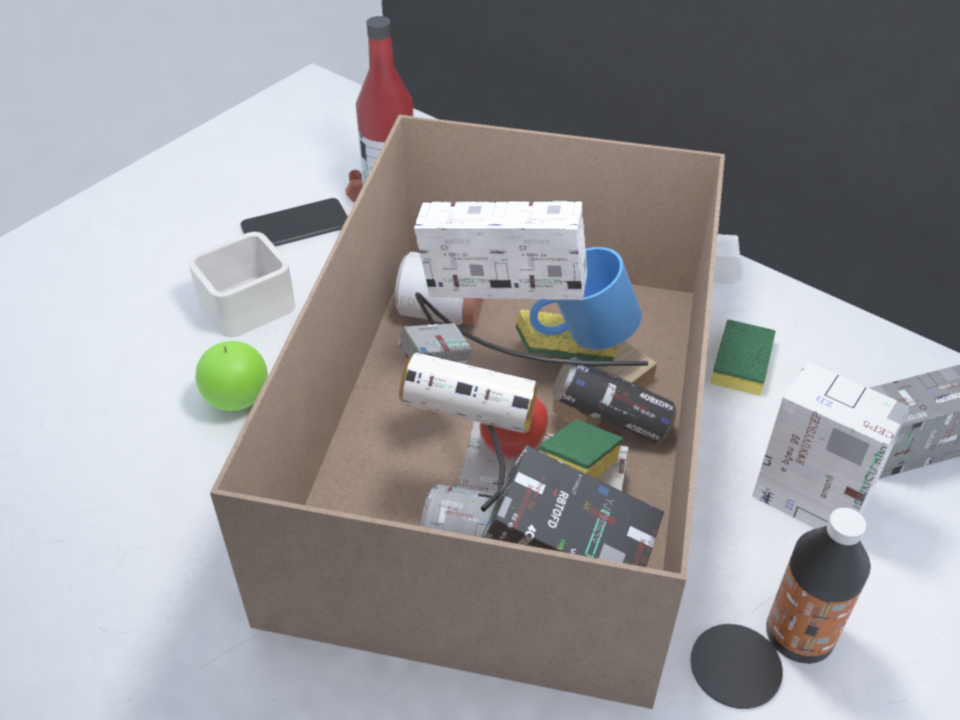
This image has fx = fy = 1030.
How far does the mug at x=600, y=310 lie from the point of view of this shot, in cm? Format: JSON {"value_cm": 114.2}
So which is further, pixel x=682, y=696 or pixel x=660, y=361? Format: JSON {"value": "pixel x=660, y=361"}
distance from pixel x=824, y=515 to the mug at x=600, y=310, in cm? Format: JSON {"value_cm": 32.2}
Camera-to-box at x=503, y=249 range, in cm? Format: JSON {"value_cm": 110.0}
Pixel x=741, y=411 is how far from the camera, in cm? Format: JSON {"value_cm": 123.4}
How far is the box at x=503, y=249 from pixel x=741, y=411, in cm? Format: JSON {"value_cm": 36.4}
